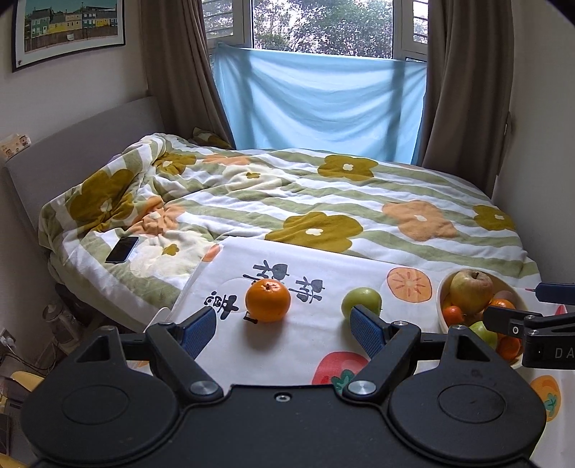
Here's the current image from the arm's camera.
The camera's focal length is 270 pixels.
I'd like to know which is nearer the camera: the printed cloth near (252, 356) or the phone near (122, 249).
The printed cloth
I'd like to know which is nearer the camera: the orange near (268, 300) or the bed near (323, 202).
The orange
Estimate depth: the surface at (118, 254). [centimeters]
~74.8 cm
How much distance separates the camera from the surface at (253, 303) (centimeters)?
~34.0 cm
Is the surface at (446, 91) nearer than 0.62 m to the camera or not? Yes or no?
No
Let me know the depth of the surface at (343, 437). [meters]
~0.046 m
